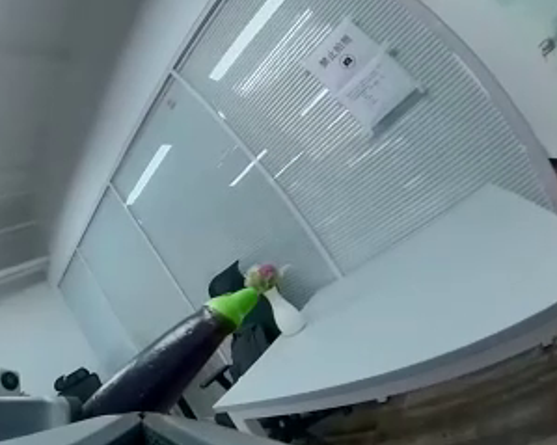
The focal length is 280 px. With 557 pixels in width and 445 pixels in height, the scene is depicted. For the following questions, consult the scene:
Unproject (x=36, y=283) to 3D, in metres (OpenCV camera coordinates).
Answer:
(-3.531, 0.817, 3.067)

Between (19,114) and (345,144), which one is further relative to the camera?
(19,114)

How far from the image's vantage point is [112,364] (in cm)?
298.7

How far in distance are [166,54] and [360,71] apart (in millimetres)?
1246

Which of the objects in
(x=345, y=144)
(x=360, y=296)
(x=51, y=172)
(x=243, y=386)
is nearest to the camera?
(x=243, y=386)

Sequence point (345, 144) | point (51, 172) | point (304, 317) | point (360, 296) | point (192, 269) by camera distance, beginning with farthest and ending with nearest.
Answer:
point (51, 172)
point (192, 269)
point (345, 144)
point (304, 317)
point (360, 296)

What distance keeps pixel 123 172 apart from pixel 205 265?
1.107 m

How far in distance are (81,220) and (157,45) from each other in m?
1.975

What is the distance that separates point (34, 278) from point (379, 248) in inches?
174.32

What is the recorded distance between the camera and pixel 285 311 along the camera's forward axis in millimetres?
1180

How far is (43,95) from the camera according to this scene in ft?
7.295

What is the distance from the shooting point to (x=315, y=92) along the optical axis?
1.552 m

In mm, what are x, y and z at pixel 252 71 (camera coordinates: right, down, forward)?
(-99, -875, 1647)

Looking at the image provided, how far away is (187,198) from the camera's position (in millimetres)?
2002

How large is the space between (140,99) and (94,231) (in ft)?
4.951

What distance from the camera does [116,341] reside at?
2.813m

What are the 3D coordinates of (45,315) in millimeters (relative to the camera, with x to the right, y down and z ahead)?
(-3244, 1276, 2921)

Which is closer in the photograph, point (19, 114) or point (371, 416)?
point (371, 416)

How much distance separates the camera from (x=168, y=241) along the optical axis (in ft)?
7.074

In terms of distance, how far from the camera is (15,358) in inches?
90.52

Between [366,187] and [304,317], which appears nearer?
[304,317]

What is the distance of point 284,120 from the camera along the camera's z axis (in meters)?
1.642

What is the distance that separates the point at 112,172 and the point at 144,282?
1.072 meters
